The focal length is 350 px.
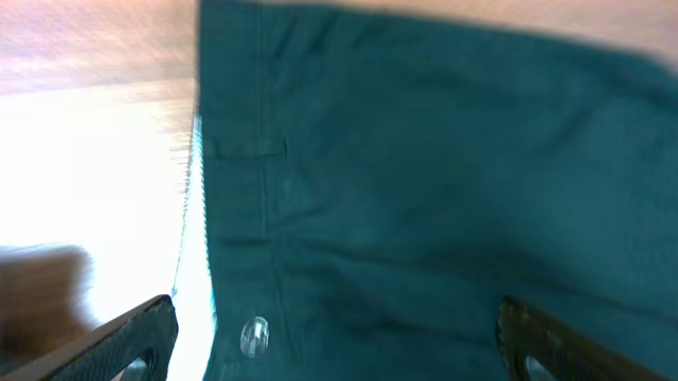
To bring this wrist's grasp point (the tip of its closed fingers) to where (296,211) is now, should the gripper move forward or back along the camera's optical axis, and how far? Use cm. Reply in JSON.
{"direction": "forward", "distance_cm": 12.2}

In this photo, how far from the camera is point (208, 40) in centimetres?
22.4

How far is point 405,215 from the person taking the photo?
23.0cm

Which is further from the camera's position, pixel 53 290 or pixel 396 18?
pixel 396 18

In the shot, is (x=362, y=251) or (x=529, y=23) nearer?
(x=362, y=251)

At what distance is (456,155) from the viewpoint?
0.24 m

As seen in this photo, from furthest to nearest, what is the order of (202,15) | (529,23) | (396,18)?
(529,23)
(396,18)
(202,15)

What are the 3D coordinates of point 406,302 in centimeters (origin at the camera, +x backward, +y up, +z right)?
(-22.0, -7.1, 4.3)

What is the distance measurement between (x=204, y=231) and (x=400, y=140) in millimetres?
140

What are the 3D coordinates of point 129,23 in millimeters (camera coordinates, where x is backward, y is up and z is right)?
(-216, 107, -133)

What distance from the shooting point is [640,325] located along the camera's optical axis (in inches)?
9.74

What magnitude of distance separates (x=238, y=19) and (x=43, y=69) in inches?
4.72

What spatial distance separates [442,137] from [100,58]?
0.23 m

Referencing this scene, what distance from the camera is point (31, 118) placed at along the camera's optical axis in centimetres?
19.8

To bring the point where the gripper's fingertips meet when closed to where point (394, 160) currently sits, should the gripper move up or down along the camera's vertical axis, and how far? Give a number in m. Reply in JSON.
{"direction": "up", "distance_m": 0.055}

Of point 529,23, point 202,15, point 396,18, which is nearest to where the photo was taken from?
point 202,15

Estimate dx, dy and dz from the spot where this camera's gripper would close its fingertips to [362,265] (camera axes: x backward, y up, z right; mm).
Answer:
(-124, -13, 16)

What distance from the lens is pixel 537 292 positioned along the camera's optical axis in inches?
9.31

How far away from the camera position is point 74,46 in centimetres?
20.8

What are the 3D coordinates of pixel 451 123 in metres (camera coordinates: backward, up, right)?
(-0.247, 0.049, 0.081)

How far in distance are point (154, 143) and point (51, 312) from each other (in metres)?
0.11

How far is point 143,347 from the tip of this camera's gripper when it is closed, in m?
0.05

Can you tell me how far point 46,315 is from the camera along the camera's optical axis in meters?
0.18

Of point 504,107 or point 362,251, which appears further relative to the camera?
point 504,107

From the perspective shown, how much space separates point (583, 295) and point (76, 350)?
290 millimetres

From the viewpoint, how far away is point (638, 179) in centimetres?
26.9

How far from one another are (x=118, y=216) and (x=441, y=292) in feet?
0.67
